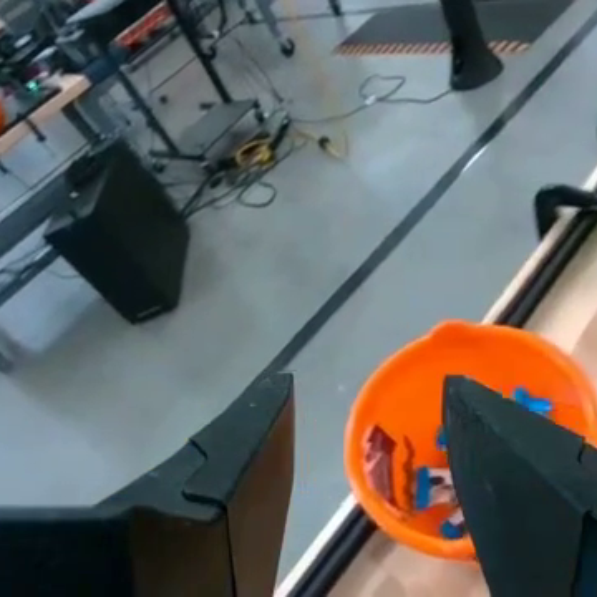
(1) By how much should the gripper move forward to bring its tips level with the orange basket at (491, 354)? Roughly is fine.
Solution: 11 inches.
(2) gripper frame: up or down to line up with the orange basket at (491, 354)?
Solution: Down.
